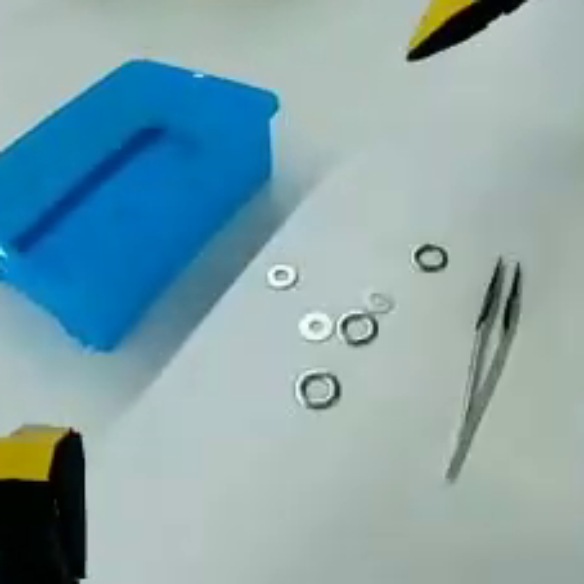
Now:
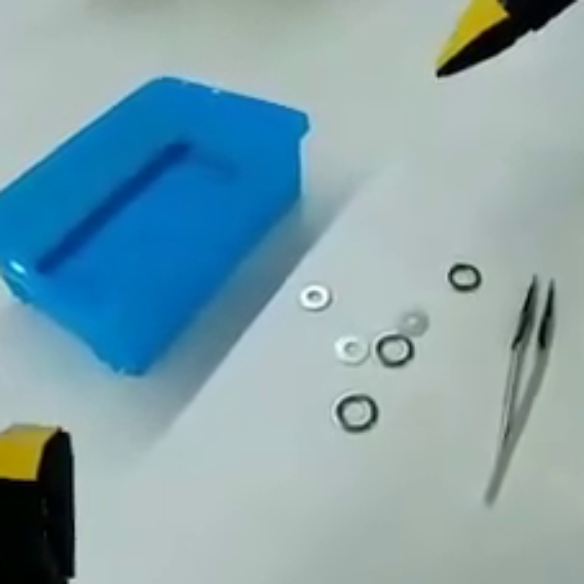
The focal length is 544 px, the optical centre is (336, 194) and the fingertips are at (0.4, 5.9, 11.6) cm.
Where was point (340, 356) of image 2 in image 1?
[305, 334]
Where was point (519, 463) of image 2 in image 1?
[481, 442]
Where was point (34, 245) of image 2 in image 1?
[10, 225]
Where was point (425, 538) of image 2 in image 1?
[390, 520]
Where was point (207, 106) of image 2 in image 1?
[181, 88]
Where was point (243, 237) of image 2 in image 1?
[212, 216]
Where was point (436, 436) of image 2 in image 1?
[399, 415]
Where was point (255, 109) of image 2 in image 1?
[228, 90]
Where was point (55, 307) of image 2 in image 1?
[28, 284]
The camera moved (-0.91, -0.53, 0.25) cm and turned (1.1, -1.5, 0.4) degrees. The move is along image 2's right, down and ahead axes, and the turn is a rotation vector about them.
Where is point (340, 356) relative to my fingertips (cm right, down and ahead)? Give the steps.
Match in image 1: (305, 334)
Lens distortion: small
Without the rotation = (305, 334) rotated by (-1.1, 1.5, -0.4) degrees = (320, 345)
Parallax in x = 320 − 340 = -20 px
Pixels from centre = 320 − 336 = -16 px
Depth = (focal length × move right − pixels from centre × move ahead) ÷ parallax = (544 × (-0.91) − (-16) × 0.25) ÷ (-20) = (-495.04 − (-4)) ÷ (-20) = -491.04 ÷ (-20) = 24.6 cm
Right of the camera ≈ 0.2 cm
Down from the camera ≈ 7.6 cm
Offset = (right, down, depth) − fingertips = (0.2, 7.6, 24.6) − (0.4, 5.9, 11.6) = (-0.2, 1.7, 13.0) cm
Between the fingers? no
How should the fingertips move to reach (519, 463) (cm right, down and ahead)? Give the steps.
Match in image 1: (481, 442)
Lens distortion: too large to triangulate
Estimated depth ≈ 19.6 cm
Right of the camera ≈ 7.5 cm
Down from the camera ≈ 11.1 cm
Offset = (right, down, depth) − fingertips = (7.5, 11.1, 19.6) − (0.4, 5.9, 11.6) = (7.1, 5.2, 8.0) cm
Between the fingers? no
